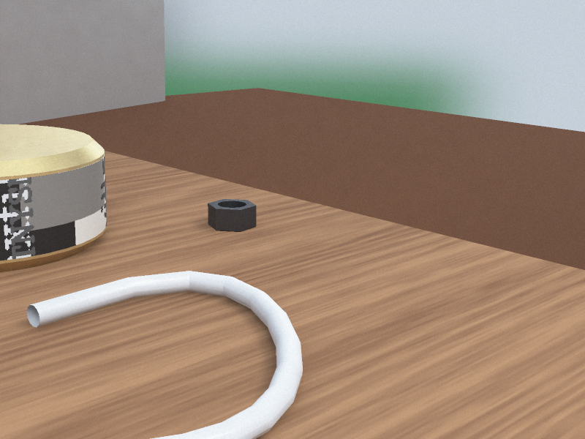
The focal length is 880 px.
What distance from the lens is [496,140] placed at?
439.3cm

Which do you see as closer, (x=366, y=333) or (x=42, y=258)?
(x=366, y=333)

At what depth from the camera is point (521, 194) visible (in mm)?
3220

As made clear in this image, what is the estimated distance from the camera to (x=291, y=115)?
5092mm

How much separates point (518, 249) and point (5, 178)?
2384 millimetres

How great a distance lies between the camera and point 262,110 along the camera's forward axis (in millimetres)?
5278

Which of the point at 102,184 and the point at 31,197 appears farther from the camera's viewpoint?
the point at 102,184

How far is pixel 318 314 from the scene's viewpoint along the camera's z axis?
0.24 metres

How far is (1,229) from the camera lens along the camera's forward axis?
26.6 cm

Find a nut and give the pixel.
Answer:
(232,215)

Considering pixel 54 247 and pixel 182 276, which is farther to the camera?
pixel 54 247

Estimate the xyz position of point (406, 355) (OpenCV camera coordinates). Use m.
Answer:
(0.028, 0.034, 0.218)

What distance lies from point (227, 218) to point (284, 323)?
0.11 m

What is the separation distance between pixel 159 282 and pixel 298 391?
7.2 centimetres

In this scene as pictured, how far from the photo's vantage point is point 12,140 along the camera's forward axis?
0.30 metres

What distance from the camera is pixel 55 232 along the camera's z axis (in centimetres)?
27.8

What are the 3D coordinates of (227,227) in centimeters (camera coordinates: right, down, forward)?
(-2.4, 0.3, 32.4)

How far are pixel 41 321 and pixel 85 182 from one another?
0.228 feet
